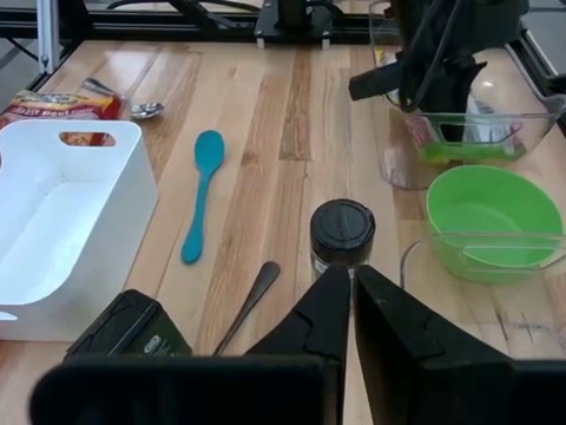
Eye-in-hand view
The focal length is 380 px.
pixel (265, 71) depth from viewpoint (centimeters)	59.1
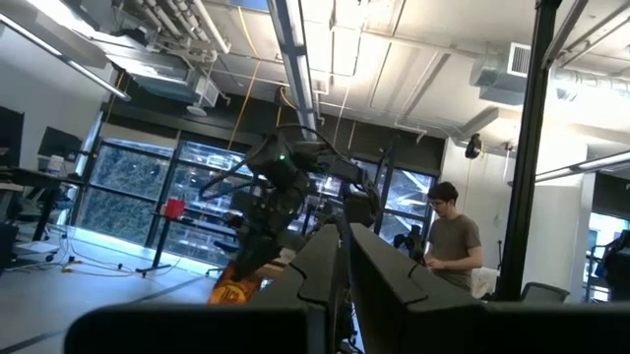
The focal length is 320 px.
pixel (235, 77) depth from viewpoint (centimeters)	428.1
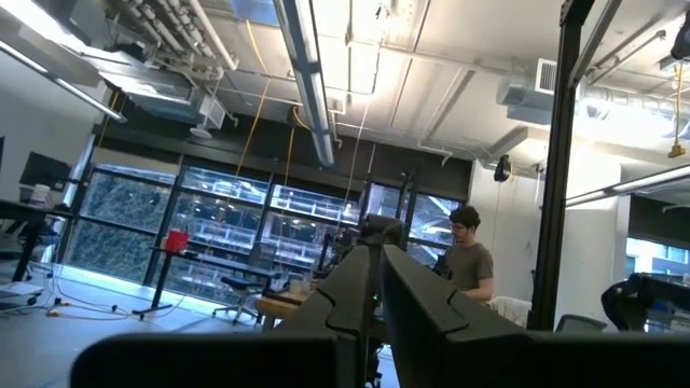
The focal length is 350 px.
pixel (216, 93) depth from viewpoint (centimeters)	443.2
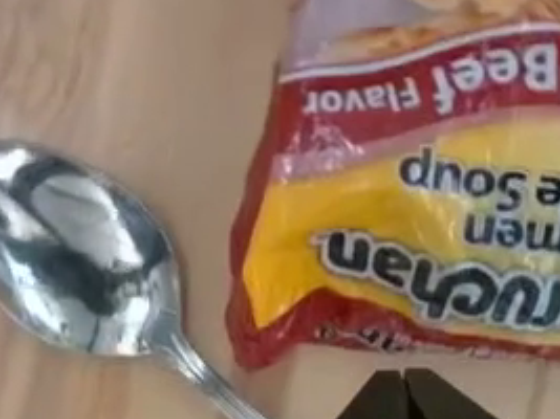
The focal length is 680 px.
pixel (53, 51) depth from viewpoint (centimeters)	17.9
